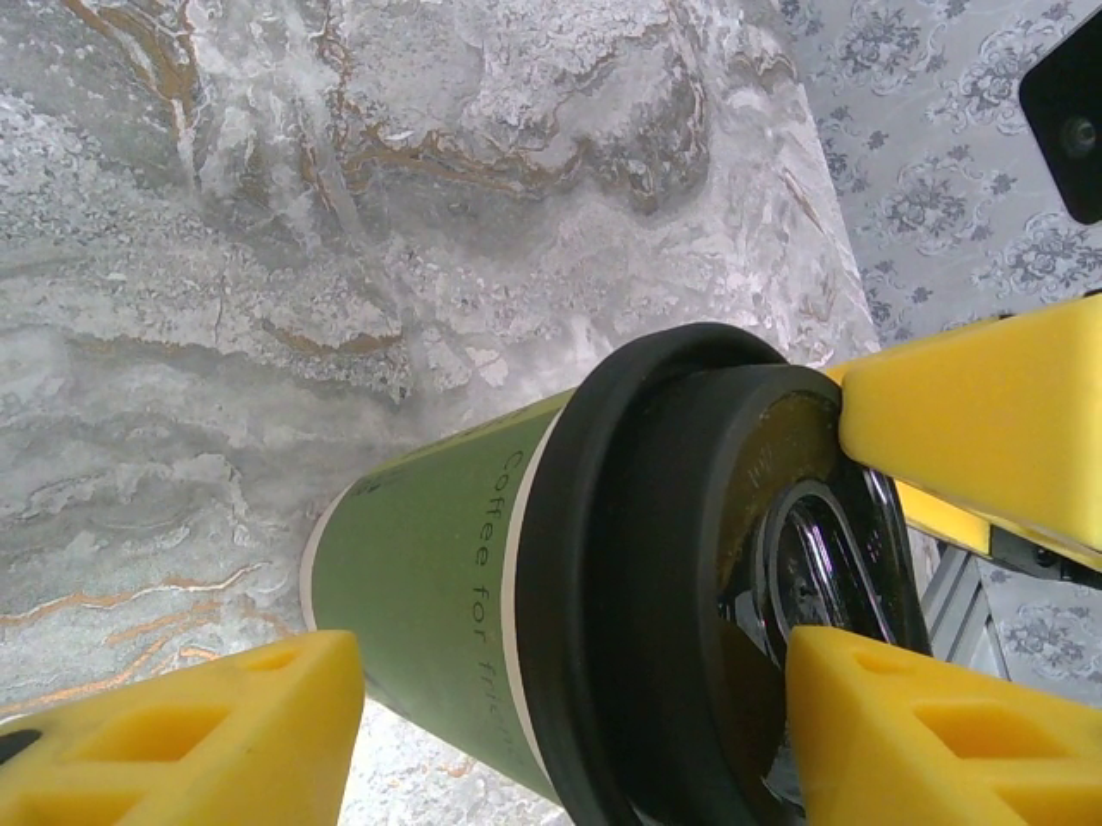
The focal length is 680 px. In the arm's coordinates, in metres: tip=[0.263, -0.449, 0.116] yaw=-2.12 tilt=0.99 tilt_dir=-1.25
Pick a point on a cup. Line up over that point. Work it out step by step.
Cup: pixel (433, 587)
Where the gripper would land: (568, 668)
Gap right in the image ~ -0.005 m
Gap up in the image ~ 0.011 m
Image right, in the arm's axes = (cos(yaw), sin(yaw)) = (cos(-2.12), sin(-2.12)) = (-0.522, -0.853)
Image up, in the arm's axes = (-sin(yaw), cos(yaw)) = (0.853, -0.522)
Move = gap right * image right + gap up * image up = -0.005 * (-0.522, -0.853) + 0.011 * (0.853, -0.522) = (0.012, -0.001) m
Goal = tip + move = (0.263, -0.449) + (0.012, -0.001) = (0.275, -0.450) m
Length of the move = sqrt(0.012**2 + (-0.001)**2) = 0.012 m
Lined up already (within 0.02 m)? 0.012 < 0.02, so yes
